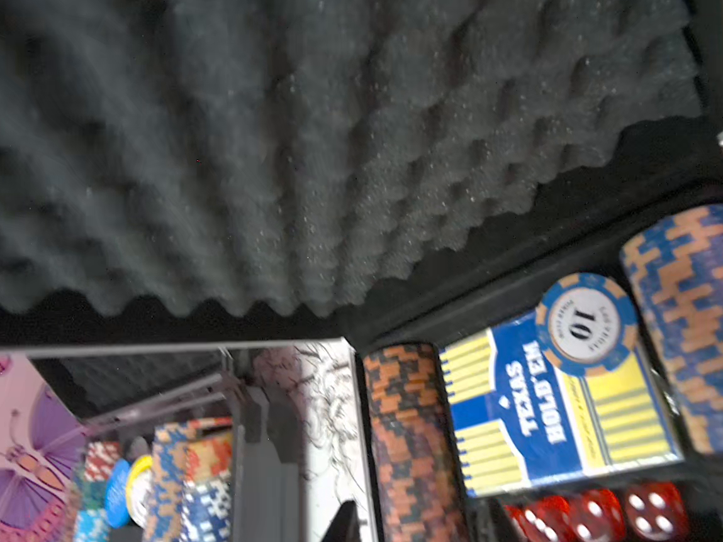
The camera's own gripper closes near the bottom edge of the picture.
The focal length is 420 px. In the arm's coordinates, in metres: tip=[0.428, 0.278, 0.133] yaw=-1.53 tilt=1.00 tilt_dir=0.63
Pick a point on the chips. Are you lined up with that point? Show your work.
Chips: at (413, 468)
Spot straight below the gripper: (588, 484)
Offset right in the picture: about -0.074 m
Offset up in the picture: about 0.003 m
Picture right, in the arm's axes = (cos(yaw), sin(yaw)) = (cos(-1.53), sin(-1.53)) = (0.041, -0.999)
Picture up, in the arm's axes = (-sin(yaw), cos(yaw)) = (0.999, 0.041)
Move = offset right * picture right + offset up * picture up = -0.074 * (0.041, -0.999) + 0.003 * (0.999, 0.041) = (0.000, 0.074) m
Target = tip + move = (0.428, 0.278) + (0.000, 0.074) = (0.428, 0.352) m
Distance to move = sqrt(0.000^2 + 0.074^2) = 0.074 m
Lined up (within 0.02 m)? 0.074 >= 0.02, so no
